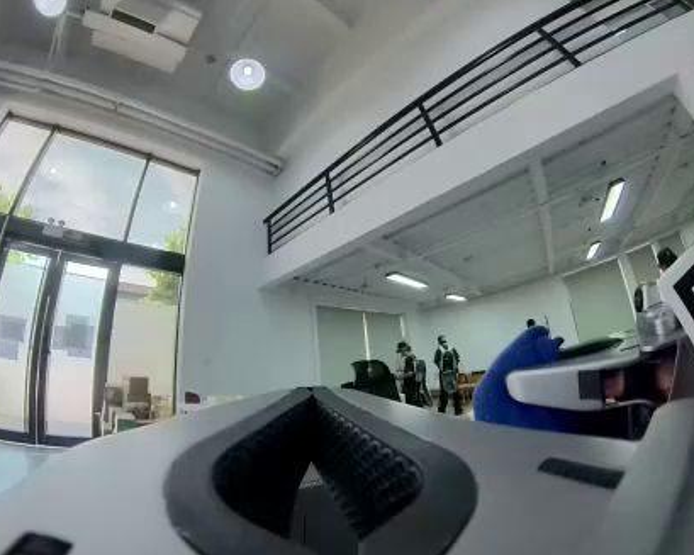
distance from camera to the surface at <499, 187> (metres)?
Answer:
approx. 2.607 metres
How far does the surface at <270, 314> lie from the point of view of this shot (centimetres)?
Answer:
approx. 414.8 centimetres
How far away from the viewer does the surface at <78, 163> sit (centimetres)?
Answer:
approx. 245.7 centimetres
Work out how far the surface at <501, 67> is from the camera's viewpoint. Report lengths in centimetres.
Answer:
approx. 199.1 centimetres
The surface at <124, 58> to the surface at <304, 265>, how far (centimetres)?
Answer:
approx. 475.5 centimetres
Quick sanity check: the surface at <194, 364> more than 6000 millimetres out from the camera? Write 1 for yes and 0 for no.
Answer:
0
